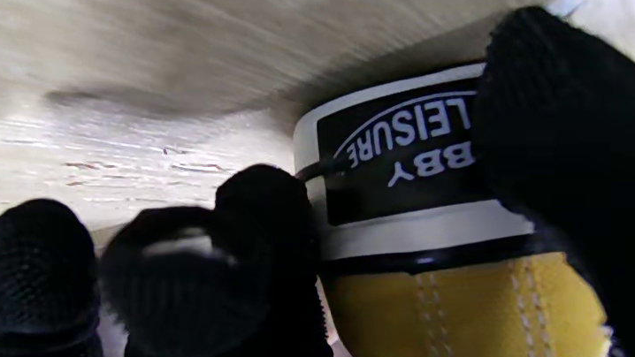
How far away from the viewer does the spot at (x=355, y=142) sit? Approx. 0.092 meters.
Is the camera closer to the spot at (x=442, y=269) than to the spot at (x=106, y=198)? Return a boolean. True
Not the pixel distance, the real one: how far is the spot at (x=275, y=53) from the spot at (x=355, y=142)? Approx. 0.026 meters.
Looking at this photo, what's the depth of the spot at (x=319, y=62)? Approx. 0.080 meters.
